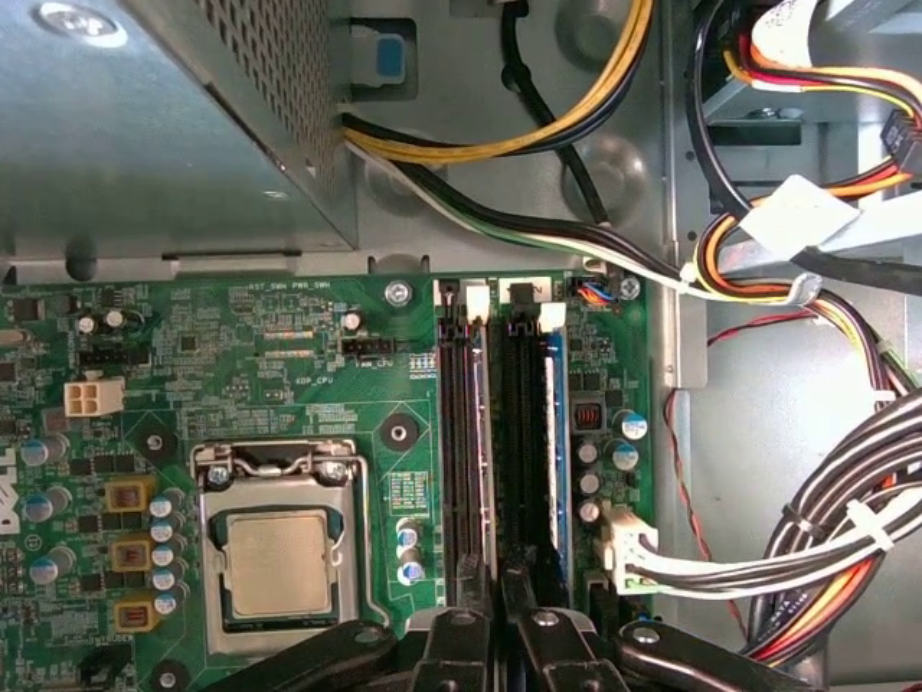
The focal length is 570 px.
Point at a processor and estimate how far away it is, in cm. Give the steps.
Position in the image: (275, 564)
Opposite edges: (273, 513), (278, 617)
Size in the image = √((278 - 273)² + (617 - 513)²) = 104 px
True size ≈ 3.2 cm
Depth = focal length · true size / size in the image = 570 · 3.2 / 104 = 17.5 cm
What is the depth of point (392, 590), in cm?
18.0
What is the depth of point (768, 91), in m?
0.158
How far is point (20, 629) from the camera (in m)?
0.175
